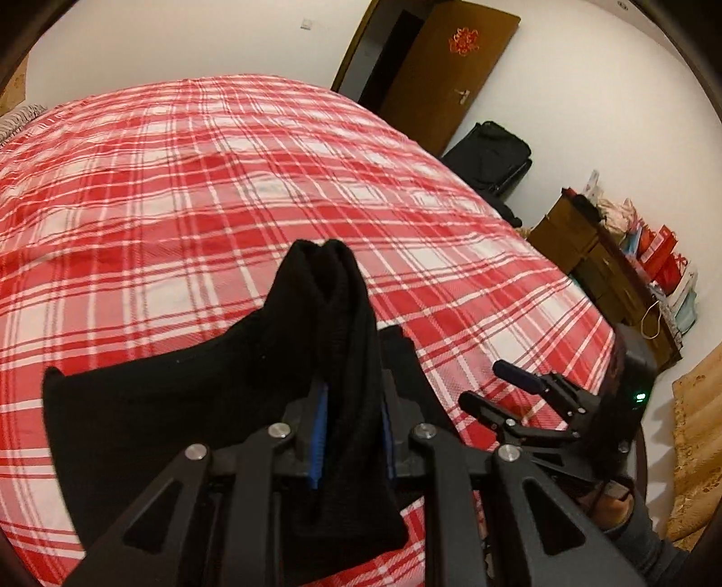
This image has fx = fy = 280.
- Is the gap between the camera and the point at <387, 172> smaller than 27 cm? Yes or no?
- No
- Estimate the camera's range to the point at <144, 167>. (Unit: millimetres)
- Roughly 304 mm
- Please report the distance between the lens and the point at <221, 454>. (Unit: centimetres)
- Roughly 6.9 cm
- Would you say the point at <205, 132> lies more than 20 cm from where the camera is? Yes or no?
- Yes
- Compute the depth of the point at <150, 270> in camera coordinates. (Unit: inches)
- Roughly 8.7 in
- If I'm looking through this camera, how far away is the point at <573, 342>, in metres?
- Roughly 0.324 m
